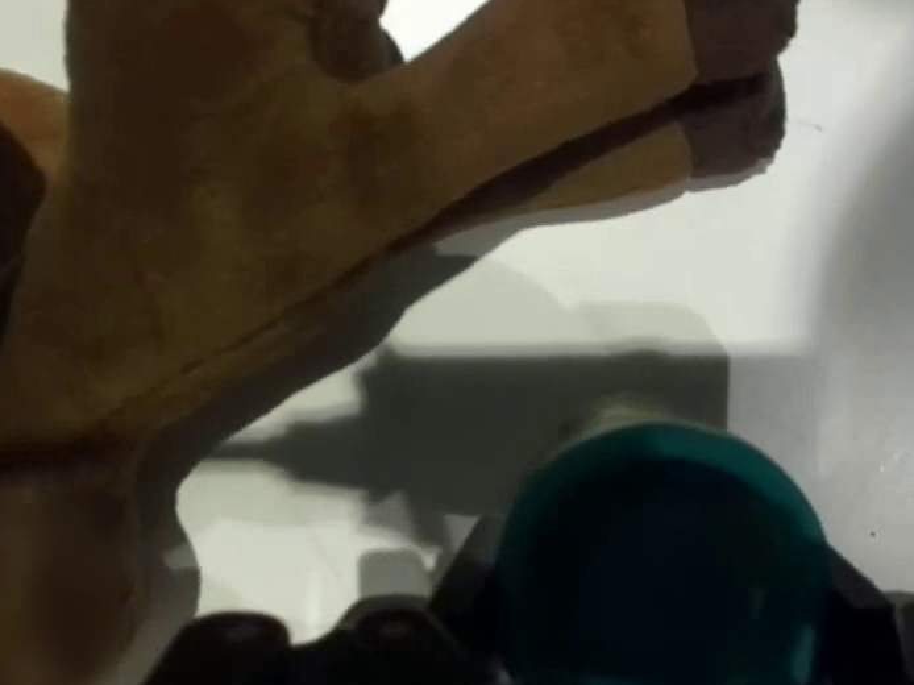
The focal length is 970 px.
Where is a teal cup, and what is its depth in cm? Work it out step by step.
Location: (663, 588)
Edge pixels: (497, 555), (818, 627)
Apparent size = √((818 − 497)² + (627 − 555)²) = 329 px
Actual size ≈ 4.9 cm
Depth = focal length × actual size / apparent size = 970 × 4.9 / 329 = 14.4 cm
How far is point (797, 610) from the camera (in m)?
0.146
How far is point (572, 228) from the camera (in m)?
0.198
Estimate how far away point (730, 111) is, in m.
0.167
